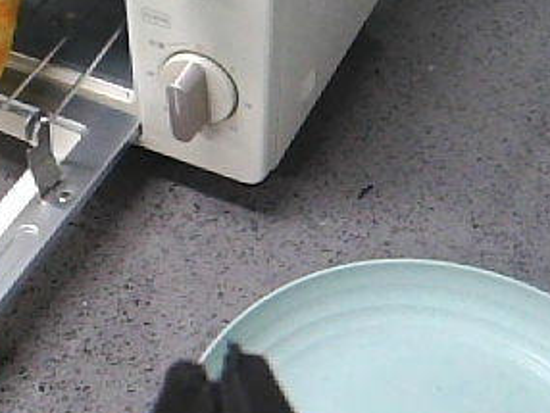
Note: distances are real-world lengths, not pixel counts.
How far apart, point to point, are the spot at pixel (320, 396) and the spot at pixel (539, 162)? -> 183 mm
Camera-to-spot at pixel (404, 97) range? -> 517 mm
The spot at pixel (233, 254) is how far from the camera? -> 438 mm
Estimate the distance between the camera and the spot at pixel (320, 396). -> 385 mm
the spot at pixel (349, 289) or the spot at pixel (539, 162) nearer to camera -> the spot at pixel (349, 289)
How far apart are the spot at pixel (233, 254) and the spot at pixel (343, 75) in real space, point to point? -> 143 mm
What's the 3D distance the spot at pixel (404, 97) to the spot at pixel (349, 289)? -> 153 mm
